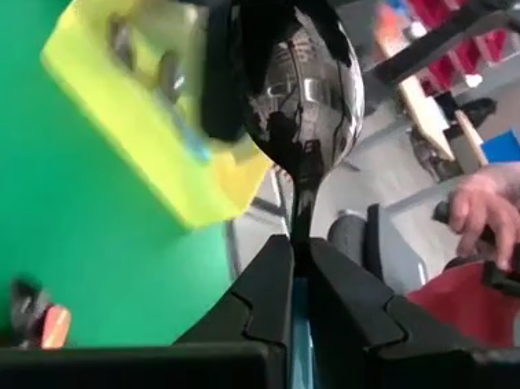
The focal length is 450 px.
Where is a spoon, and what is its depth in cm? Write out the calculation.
Position in the image: (303, 95)
Opposite edges: (244, 123), (362, 99)
Apparent size = sqrt((362 - 244)^2 + (123 - 99)^2) = 120 px
Real size: about 3.0 cm
Depth = focal length * real size / apparent size = 450 * 3.0 / 120 = 11.2 cm
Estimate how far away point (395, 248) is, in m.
1.286
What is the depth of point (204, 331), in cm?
6.3
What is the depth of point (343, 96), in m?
0.109
